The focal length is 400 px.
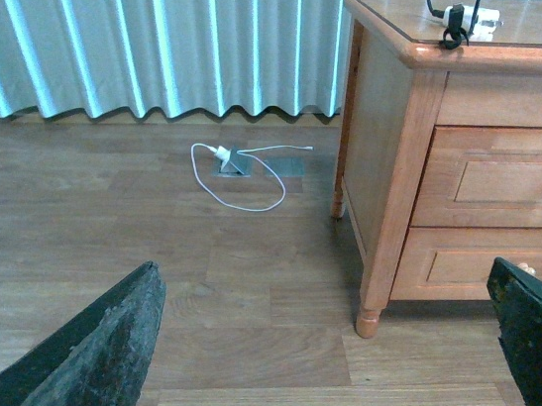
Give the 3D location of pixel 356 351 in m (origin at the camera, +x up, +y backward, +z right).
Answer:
(-0.263, -0.699, 0.152)

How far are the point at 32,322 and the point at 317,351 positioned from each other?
53.3 cm

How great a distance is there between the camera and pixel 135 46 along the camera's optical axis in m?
1.364

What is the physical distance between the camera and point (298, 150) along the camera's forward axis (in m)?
1.368

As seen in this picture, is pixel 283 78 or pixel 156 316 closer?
pixel 156 316

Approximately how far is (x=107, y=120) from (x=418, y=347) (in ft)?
4.439

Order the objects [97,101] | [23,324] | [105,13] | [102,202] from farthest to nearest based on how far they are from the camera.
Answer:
1. [97,101]
2. [105,13]
3. [102,202]
4. [23,324]

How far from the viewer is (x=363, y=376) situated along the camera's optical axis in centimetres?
65.7

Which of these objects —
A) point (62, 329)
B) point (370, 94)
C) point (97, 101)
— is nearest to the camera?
point (62, 329)

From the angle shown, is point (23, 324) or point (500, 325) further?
point (23, 324)

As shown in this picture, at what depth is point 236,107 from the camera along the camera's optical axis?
1631 millimetres

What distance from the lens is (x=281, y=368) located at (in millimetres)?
670

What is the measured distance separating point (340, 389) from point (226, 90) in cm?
113.9

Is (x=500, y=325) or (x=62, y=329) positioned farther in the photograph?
(x=500, y=325)

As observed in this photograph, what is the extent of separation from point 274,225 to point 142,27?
0.846 m

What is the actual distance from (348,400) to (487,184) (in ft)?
1.283

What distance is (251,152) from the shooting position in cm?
134.4

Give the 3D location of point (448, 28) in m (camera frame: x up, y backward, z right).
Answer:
(0.174, -0.383, 0.176)

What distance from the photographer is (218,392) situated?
25.00 inches

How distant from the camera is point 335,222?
1.020 m

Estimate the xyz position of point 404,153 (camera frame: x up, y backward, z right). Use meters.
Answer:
(0.060, -0.479, 0.164)

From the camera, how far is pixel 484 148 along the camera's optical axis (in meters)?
0.476

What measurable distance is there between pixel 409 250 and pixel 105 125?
130.6 centimetres
